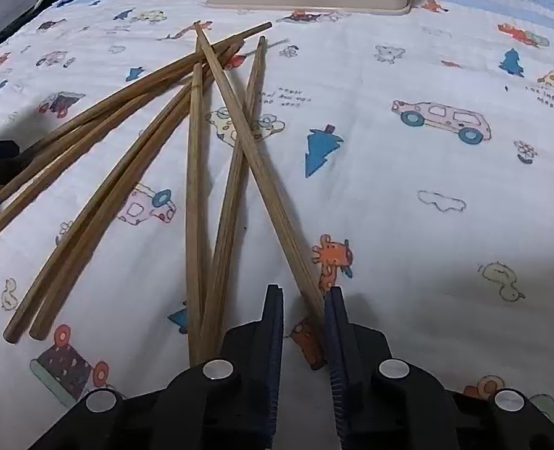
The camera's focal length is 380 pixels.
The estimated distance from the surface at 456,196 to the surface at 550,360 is 8.3 centimeters.
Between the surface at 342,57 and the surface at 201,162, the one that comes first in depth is the surface at 201,162.
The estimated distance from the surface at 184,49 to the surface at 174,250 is 18.4 centimeters.
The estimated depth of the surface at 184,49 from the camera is 26.9 centimeters.
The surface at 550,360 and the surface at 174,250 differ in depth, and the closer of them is the surface at 550,360.
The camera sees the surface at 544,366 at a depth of 10.7 centimeters.
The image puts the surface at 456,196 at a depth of 15.6 centimeters.
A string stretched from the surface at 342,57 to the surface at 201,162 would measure 11.9 centimeters.
